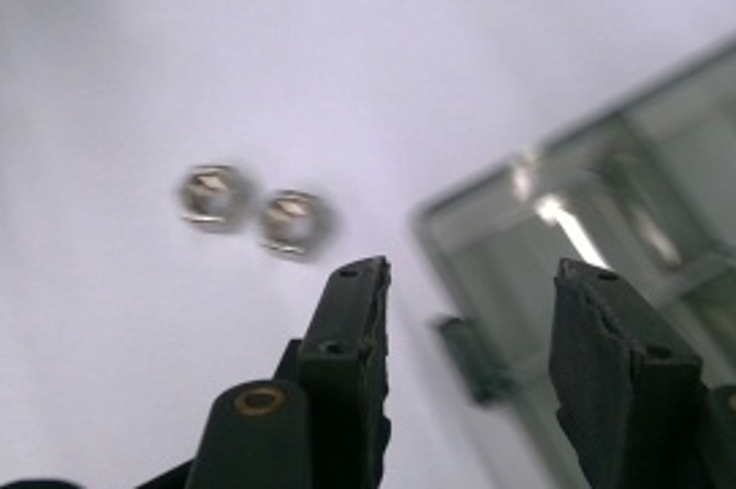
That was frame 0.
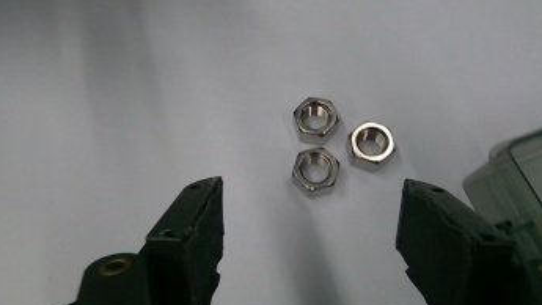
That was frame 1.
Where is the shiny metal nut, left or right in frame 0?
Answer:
left
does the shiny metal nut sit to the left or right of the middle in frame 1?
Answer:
right
